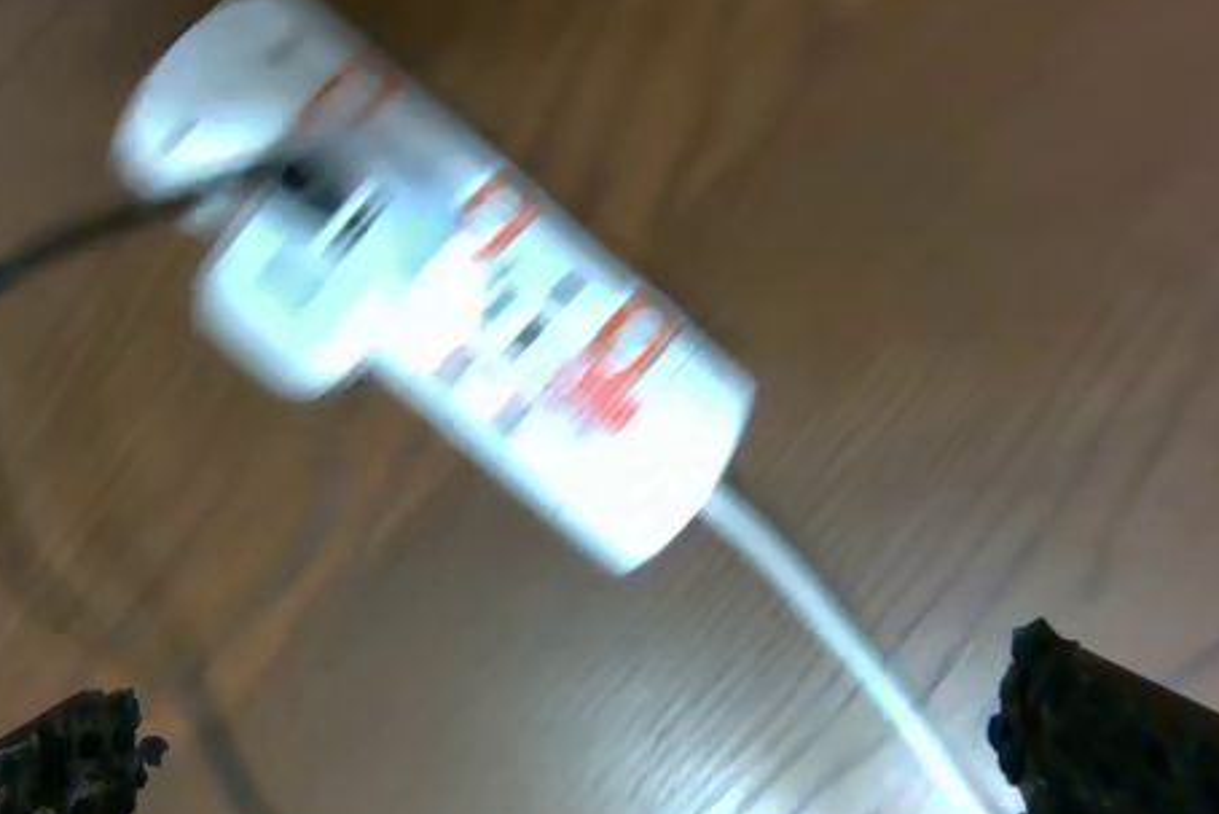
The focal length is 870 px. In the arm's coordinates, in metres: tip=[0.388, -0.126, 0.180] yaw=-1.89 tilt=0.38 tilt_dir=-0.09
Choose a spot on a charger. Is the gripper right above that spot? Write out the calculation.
Charger: at (294, 291)
Spot straight below the gripper: (584, 512)
Error right in the image ≈ -0.075 m
Error up in the image ≈ 0.062 m
Image right, in the arm's axes = (cos(yaw), sin(yaw)) = (cos(-1.89), sin(-1.89)) = (-0.314, -0.949)
Image up, in the arm's axes = (-sin(yaw), cos(yaw)) = (0.949, -0.314)
Move = error right × image right + error up × image up = -0.075 × (-0.314, -0.949) + 0.062 × (0.949, -0.314) = (0.082, 0.052) m
New position = tip + move = (0.388, -0.126) + (0.082, 0.052) = (0.470, -0.074) m
Distance to move = √(0.082² + 0.052²) = 0.097 m
Lined up (within 0.02 m)? 0.097 ≥ 0.02, so no
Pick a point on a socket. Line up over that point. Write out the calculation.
Socket: at (460, 323)
Spot straight below the gripper: (584, 512)
Error right in the image ≈ -0.037 m
Error up in the image ≈ 0.056 m
Image right, in the arm's axes = (cos(yaw), sin(yaw)) = (cos(-1.89), sin(-1.89)) = (-0.314, -0.949)
Image up, in the arm's axes = (-sin(yaw), cos(yaw)) = (0.949, -0.314)
Move = error right × image right + error up × image up = -0.037 × (-0.314, -0.949) + 0.056 × (0.949, -0.314) = (0.065, 0.018) m
New position = tip + move = (0.388, -0.126) + (0.065, 0.018) = (0.453, -0.108) m
Distance to move = √(0.065² + 0.018²) = 0.067 m
Already lined up (within 0.02 m)? 0.067 ≥ 0.02, so no
